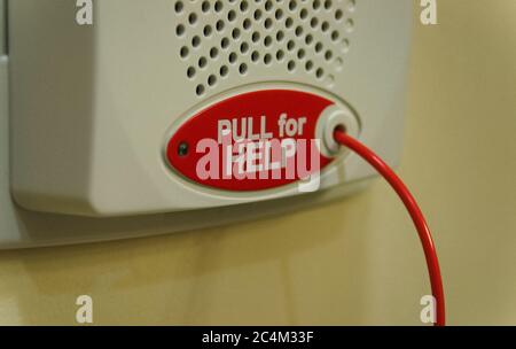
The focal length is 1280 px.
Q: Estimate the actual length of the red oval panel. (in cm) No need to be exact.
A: 5
